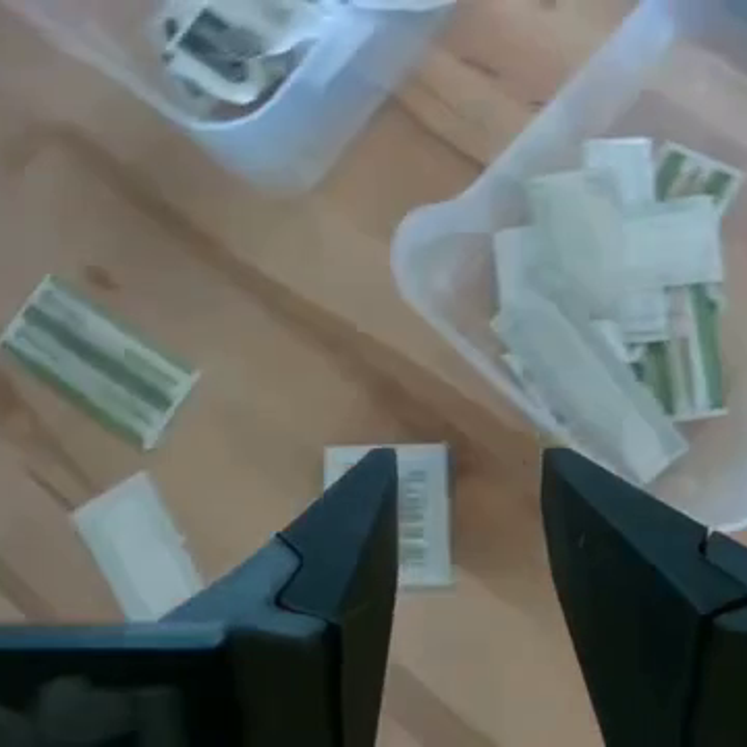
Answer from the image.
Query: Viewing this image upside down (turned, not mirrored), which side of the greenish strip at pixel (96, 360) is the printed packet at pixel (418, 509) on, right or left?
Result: Left.
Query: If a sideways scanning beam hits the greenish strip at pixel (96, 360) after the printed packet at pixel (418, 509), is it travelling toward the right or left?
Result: Left.
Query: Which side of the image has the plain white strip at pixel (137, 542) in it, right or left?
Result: Left.
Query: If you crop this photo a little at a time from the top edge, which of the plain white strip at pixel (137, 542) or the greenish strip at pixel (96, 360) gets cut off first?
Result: The greenish strip.
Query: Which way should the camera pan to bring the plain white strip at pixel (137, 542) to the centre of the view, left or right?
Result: Left.
